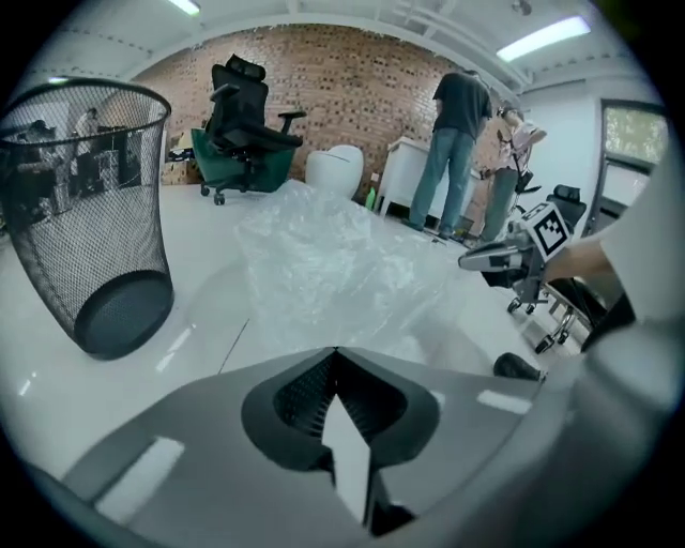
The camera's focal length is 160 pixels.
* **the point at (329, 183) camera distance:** 1.281 meters
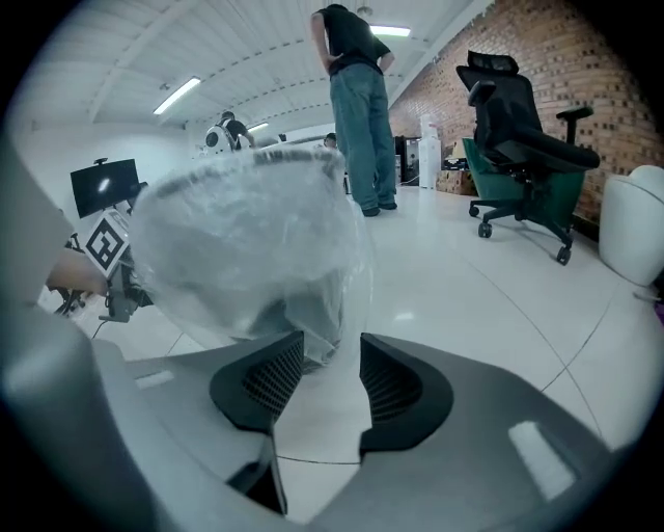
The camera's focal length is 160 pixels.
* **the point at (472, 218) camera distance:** 0.734 meters
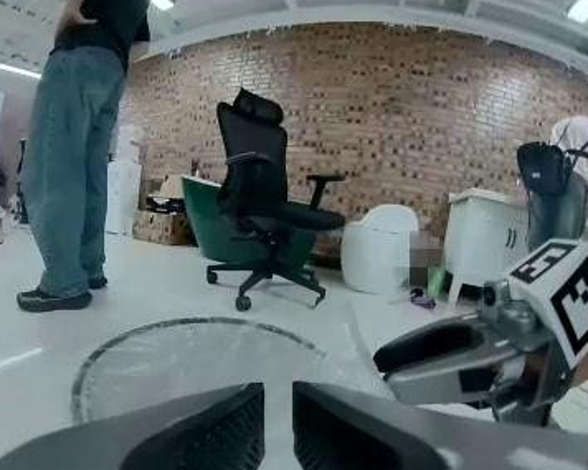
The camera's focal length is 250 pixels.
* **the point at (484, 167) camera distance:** 1.841 meters
